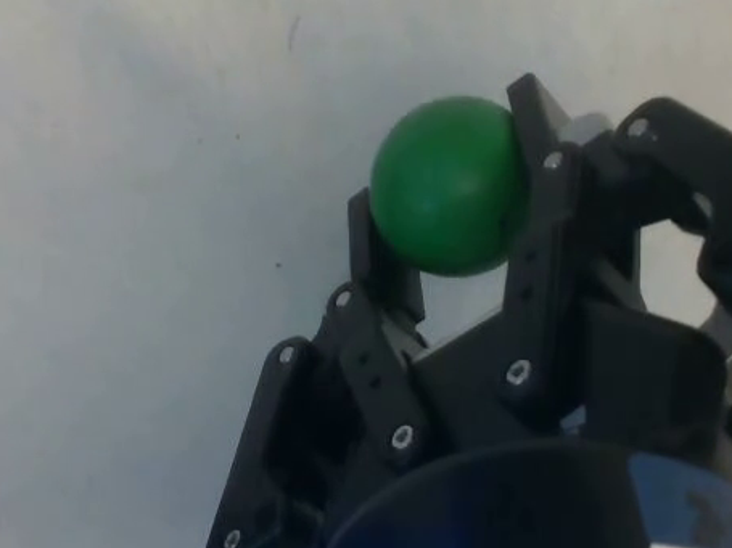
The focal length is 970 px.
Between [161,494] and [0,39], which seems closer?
[0,39]

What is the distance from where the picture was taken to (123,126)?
368 millimetres

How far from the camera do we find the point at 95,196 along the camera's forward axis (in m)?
0.389

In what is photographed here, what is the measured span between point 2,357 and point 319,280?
15.9 centimetres

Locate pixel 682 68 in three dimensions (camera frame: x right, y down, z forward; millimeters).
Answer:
(107, -69, 338)

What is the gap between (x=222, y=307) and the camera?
0.418 metres

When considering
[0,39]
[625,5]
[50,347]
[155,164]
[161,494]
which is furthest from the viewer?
[161,494]

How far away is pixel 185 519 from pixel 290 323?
15.3 centimetres

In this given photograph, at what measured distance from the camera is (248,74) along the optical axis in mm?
351

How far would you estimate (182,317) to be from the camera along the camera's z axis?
42.4 centimetres

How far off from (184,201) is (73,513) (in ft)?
0.719

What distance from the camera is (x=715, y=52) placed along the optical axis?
334mm

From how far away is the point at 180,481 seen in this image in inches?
19.32

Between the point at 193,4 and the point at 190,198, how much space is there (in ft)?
0.260

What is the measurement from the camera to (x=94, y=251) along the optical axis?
0.406m

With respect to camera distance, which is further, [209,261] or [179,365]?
[179,365]

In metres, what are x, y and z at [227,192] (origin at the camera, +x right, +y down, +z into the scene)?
(-0.054, -0.032, 0.382)
